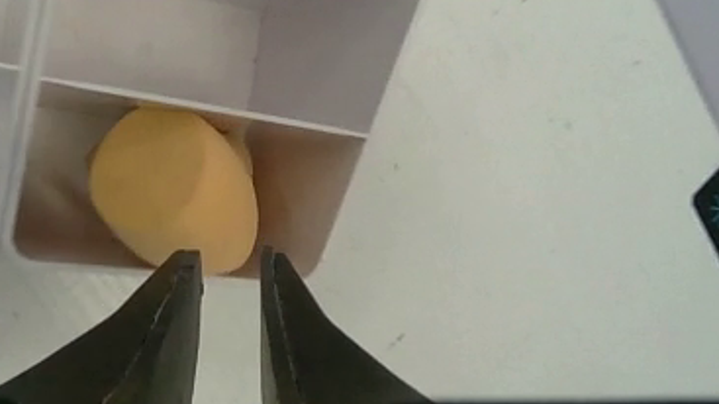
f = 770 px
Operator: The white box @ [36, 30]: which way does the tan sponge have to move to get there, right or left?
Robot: left
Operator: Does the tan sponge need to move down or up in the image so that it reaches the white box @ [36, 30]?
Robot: up
